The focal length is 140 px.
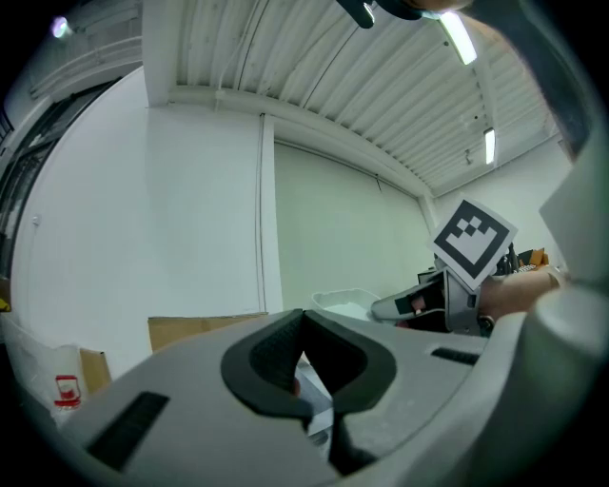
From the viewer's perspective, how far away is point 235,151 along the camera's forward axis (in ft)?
3.090

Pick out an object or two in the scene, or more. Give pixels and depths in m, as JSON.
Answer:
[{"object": "dish", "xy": [347, 303], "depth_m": 0.216}]

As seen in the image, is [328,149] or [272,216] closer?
[272,216]

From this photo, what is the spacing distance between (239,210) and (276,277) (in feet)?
1.518

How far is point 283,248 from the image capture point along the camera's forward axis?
109.3 cm

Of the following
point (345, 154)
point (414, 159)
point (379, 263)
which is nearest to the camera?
point (379, 263)

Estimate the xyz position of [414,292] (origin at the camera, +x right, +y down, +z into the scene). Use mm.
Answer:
(126, 58, 136)

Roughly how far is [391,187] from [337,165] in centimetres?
148.6

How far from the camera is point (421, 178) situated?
2981 millimetres

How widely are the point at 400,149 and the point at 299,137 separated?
6.608 feet

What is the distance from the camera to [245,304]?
2.255 ft

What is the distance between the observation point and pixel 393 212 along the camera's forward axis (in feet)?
7.241

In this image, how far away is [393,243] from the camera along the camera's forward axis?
190.0 centimetres

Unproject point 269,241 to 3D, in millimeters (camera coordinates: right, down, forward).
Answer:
(-203, -2, 828)

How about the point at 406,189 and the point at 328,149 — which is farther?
the point at 406,189

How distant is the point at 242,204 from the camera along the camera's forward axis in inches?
33.37

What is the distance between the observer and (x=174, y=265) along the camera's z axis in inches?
22.65

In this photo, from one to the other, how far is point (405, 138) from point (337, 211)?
203.1 centimetres
